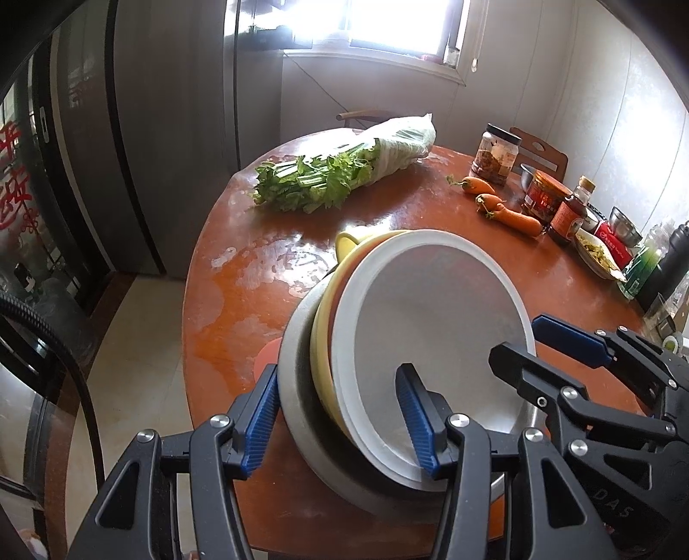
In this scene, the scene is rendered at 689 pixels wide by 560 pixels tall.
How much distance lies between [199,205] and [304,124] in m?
0.71

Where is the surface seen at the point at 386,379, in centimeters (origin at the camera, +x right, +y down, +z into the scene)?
(2.1, 3.6, 11.8)

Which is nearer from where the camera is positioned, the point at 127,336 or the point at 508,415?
the point at 508,415

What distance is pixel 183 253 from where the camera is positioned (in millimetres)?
1003

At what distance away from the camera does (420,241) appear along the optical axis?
104 millimetres

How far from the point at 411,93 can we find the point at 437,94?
13.8 cm

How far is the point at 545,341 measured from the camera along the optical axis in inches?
4.95

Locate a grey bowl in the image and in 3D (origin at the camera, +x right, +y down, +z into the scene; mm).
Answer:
[301,413], at (-14, 39, 84)

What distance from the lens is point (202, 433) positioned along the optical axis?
2.64 inches

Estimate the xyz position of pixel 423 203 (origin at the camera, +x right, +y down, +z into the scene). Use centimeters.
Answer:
(12.5, -14.9, 36.9)

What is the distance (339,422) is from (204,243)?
253 mm

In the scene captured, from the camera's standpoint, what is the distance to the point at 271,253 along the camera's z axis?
25.6 cm

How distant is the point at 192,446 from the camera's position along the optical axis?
0.06 m

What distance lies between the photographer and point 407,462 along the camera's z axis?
71 millimetres

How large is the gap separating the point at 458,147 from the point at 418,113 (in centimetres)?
29.1

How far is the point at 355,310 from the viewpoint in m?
0.09

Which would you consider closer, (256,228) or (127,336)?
(256,228)

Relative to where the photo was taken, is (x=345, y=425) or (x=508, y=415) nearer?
(x=345, y=425)
